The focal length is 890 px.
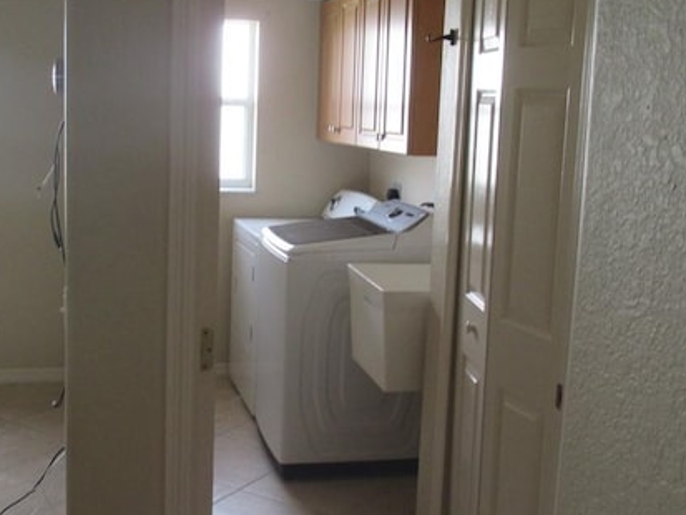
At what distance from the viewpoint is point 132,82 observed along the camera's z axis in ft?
5.16

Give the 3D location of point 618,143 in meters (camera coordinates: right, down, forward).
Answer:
(0.30, -0.12, 0.99)

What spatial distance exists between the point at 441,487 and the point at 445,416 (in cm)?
24

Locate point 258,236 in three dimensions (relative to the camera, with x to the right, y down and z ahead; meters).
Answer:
(-0.41, -0.10, 4.25)

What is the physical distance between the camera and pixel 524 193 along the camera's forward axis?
2264mm

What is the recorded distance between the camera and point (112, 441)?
66.2 inches

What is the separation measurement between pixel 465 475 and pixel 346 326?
3.76ft

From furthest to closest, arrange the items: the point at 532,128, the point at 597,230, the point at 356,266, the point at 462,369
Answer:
the point at 356,266
the point at 462,369
the point at 532,128
the point at 597,230

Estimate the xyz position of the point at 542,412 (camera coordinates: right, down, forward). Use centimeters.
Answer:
(49, 38, 221)

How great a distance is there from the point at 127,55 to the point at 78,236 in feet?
1.10

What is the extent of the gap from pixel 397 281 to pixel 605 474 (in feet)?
7.36

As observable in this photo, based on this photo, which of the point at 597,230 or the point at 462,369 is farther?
the point at 462,369

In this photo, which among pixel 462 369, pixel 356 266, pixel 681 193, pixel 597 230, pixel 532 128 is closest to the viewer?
pixel 681 193

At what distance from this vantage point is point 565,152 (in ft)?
6.85

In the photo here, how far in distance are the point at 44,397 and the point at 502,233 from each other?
3.02 meters

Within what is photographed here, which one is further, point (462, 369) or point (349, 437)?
point (349, 437)

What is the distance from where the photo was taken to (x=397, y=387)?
310 cm

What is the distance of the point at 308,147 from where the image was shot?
5.03m

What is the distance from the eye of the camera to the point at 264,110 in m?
4.94

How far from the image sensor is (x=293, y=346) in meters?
3.63

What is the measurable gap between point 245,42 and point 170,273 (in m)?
3.57

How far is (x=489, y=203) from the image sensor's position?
2.44m

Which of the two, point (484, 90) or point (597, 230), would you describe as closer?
point (597, 230)
